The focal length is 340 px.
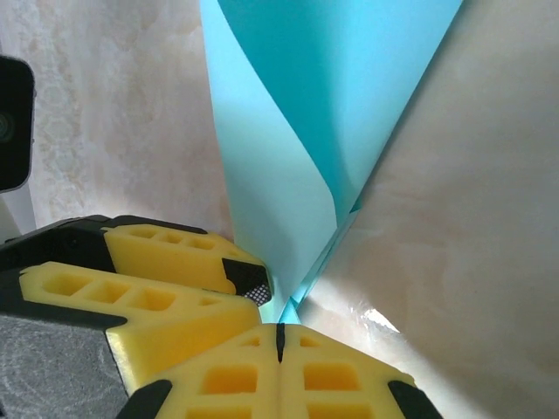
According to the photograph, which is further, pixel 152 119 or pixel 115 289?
pixel 152 119

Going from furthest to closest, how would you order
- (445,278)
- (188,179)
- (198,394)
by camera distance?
(188,179)
(445,278)
(198,394)

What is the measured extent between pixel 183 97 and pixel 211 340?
0.361 feet

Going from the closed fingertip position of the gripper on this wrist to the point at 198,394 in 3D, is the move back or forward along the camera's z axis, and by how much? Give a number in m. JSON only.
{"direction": "back", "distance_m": 0.033}

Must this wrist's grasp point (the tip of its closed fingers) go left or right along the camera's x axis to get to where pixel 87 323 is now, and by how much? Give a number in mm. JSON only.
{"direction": "left", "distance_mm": 44}

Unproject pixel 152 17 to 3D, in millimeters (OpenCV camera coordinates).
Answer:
(-61, -93, 162)

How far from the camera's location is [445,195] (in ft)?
0.256

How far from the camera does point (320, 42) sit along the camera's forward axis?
8.2cm

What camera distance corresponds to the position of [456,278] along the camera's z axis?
0.261 feet

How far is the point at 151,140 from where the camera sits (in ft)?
0.608

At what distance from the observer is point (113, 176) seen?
24.1 centimetres

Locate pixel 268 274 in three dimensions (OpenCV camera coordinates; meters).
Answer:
(-0.004, 0.022, 0.123)

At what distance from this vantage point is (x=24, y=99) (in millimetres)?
116

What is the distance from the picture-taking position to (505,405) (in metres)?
0.076

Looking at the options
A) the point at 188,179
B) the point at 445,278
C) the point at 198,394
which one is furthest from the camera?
the point at 188,179

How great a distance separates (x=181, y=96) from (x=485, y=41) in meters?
0.123

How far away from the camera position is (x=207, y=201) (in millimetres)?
154

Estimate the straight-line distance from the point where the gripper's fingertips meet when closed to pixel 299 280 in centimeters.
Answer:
2.3

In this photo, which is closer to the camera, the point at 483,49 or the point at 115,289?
the point at 483,49

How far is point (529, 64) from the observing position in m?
0.063

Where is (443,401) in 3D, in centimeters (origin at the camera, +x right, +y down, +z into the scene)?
(4.2, 4.8, 8.7)

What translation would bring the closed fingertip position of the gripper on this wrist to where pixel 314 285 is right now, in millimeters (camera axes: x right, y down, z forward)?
(11, -12, 19)

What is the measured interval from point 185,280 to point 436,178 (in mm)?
91

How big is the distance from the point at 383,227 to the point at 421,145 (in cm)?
2.3

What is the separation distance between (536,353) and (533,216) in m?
0.029
